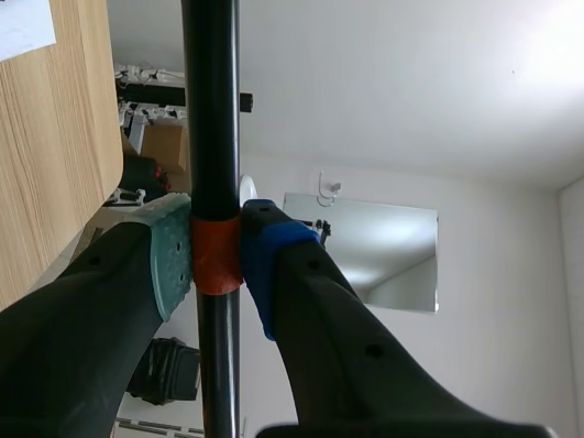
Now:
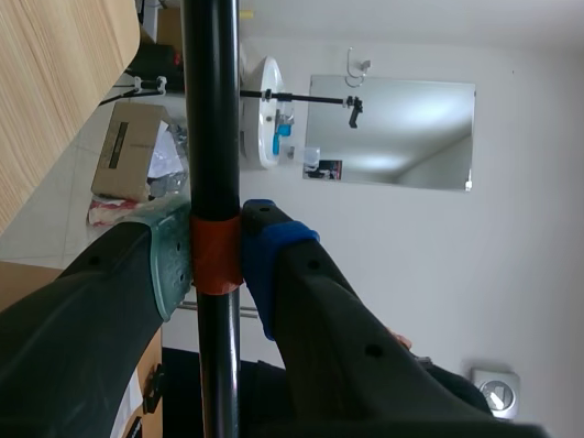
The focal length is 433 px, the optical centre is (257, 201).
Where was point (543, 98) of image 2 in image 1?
[500, 225]
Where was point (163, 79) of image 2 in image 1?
[142, 192]
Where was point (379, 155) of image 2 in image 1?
[351, 270]
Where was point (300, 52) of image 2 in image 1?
[276, 171]
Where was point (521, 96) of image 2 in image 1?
[480, 222]
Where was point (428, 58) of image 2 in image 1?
[393, 183]
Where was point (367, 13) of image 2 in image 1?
[338, 141]
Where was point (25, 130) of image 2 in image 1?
[2, 265]
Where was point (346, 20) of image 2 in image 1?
[319, 146]
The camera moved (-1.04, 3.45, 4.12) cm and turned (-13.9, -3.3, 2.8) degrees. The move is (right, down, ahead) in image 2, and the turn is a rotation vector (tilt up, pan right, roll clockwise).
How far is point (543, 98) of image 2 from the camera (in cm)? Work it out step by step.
Same point in image 1: (500, 225)
Lens distortion: small
With the camera's turn undone = (500, 225) rotated by (13.9, 3.3, -2.8) degrees = (538, 105)
Disparity in y = 105 - 98 = 7 px, too small to triangulate
Depth ≈ 225.2 cm
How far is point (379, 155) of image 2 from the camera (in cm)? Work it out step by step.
Same point in image 1: (351, 270)
Lens distortion: small
With the camera's turn undone = (351, 270) rotated by (13.9, 3.3, -2.8) degrees = (377, 159)
Disparity in y = 159 - 155 = 4 px, too small to triangulate
Depth ≈ 239.1 cm
